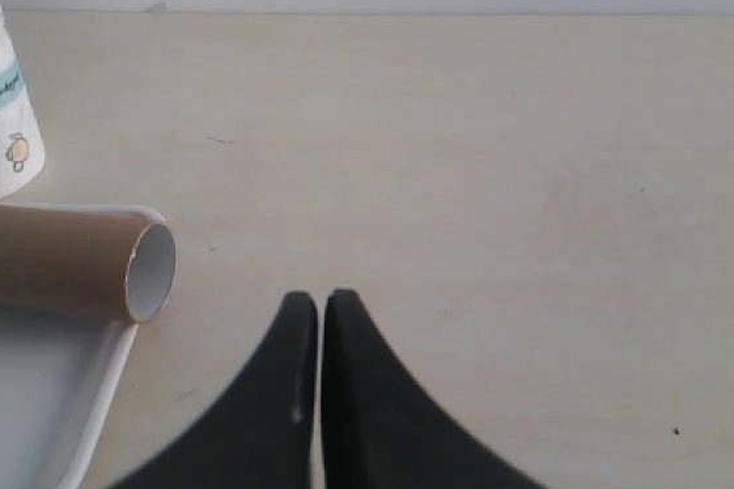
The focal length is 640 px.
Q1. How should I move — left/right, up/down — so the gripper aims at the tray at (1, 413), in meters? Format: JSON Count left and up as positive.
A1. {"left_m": 0.146, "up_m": -0.138}

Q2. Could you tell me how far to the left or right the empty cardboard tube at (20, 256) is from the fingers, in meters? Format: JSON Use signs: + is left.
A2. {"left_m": 0.142}

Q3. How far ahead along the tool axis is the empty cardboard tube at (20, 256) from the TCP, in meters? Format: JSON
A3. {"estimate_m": 0.172}

